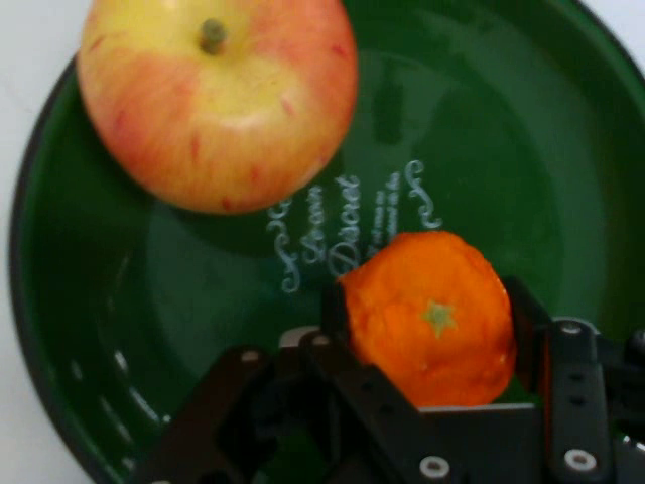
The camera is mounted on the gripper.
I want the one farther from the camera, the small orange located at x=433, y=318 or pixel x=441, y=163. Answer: pixel x=441, y=163
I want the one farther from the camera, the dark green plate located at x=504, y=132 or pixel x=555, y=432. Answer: the dark green plate located at x=504, y=132
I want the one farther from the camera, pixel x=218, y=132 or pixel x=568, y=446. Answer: pixel x=218, y=132
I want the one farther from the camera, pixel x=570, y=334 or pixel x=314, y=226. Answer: pixel x=314, y=226
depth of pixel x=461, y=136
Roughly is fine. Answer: 22 cm
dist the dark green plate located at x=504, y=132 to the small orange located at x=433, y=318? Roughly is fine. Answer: 9 cm
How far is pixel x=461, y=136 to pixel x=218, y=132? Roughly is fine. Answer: 10 cm
